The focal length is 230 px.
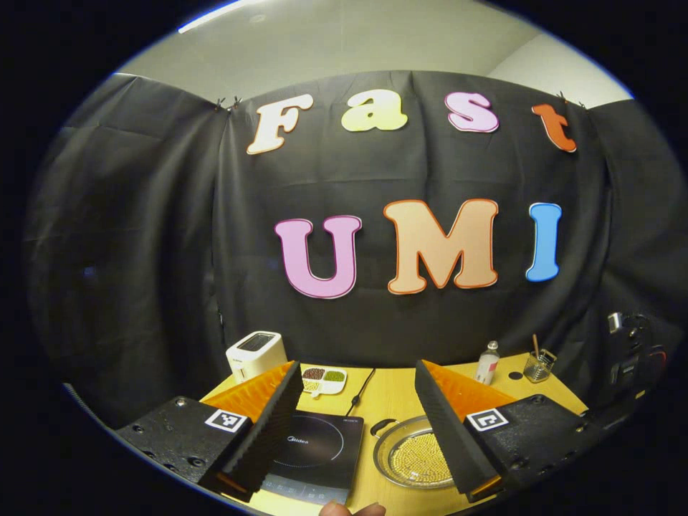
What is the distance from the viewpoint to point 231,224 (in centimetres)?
80.9

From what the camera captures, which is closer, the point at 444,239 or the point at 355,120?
the point at 444,239

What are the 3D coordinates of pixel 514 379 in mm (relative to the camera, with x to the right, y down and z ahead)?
(538, 440, 474)

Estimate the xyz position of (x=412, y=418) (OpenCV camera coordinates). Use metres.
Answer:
(0.124, 0.347, 0.317)

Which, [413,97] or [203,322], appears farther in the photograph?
[203,322]

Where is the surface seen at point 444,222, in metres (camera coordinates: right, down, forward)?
(0.292, -0.119, 0.614)

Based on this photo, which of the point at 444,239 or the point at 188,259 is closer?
the point at 444,239

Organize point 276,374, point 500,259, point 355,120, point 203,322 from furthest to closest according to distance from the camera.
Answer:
point 203,322 > point 355,120 > point 500,259 > point 276,374

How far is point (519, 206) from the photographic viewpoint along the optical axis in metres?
0.548

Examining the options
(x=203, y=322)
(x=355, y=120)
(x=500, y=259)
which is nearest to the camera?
(x=500, y=259)

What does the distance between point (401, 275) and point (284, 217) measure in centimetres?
43.5

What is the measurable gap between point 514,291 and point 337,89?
110.2 cm

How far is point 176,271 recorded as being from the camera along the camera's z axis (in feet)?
2.253

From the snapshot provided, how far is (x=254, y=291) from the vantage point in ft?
2.582

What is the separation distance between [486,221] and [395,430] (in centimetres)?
65.1

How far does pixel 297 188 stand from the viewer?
0.725 metres

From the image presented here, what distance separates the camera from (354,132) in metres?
0.676

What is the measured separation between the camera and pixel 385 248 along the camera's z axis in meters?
0.656

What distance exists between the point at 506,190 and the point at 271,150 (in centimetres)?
84.6

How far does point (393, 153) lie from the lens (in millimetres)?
637

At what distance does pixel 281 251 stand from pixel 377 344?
475 millimetres

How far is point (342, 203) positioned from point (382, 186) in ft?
0.435

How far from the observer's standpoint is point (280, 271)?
0.752 m
